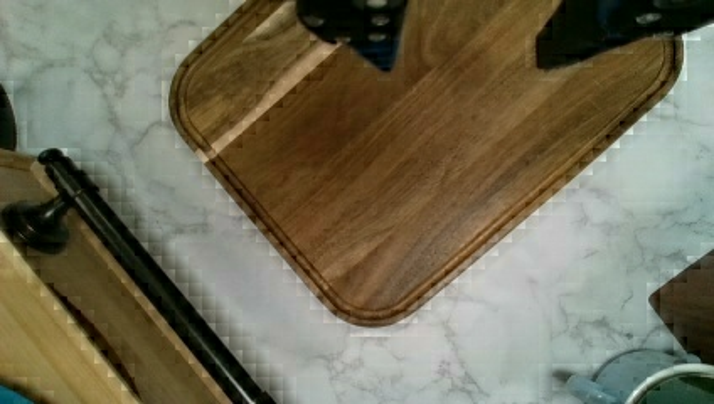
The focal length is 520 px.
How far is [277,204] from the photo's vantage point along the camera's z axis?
0.46m

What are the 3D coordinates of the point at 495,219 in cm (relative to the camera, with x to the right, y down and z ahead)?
(11.3, 2.0, 44.7)

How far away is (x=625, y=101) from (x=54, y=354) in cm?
47.8

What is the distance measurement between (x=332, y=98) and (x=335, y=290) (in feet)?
0.56

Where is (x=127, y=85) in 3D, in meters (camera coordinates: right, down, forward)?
(-0.226, -0.106, 0.496)

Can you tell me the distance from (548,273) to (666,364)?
0.11 metres

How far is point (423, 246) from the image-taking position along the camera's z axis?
45.1 centimetres

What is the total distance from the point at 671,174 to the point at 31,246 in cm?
51.2

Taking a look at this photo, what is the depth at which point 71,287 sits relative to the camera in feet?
1.26

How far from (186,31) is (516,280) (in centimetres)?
38.1

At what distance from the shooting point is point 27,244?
1.232 feet

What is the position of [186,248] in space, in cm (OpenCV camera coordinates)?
(-16.6, 4.8, 48.4)

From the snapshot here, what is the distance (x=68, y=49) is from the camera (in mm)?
504

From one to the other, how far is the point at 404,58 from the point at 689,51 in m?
0.24

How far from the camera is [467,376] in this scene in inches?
17.89

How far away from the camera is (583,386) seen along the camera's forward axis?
412mm

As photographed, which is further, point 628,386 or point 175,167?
point 175,167

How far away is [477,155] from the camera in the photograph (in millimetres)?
451

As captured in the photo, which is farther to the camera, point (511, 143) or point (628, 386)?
point (511, 143)

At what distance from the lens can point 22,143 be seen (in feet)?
1.65
